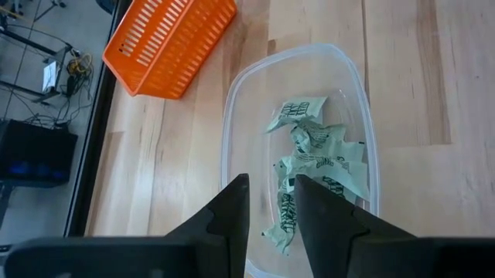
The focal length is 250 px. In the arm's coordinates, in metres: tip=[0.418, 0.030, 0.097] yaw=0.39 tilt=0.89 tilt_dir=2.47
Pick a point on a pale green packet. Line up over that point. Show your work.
Pale green packet: pixel (299, 108)
Going straight down, the gripper lands at: (326, 208)
Error right in the picture: about 0.000 m
Error up in the picture: about 0.063 m
Picture right, in the arm's axes = (cos(yaw), sin(yaw)) = (cos(0.39), sin(0.39)) = (0.925, 0.380)
Picture up, in the arm's axes = (-sin(yaw), cos(yaw)) = (-0.380, 0.925)
Move = error right * picture right + error up * picture up = 0.000 * (0.925, 0.380) + 0.063 * (-0.380, 0.925) = (-0.024, 0.058) m
Target = tip + move = (0.418, 0.030) + (-0.024, 0.058) = (0.394, 0.088) m
Length of the move = sqrt((-0.024)^2 + 0.058^2) = 0.063 m
Lined up before moving (within 0.02 m)? 0.063 >= 0.02, so no
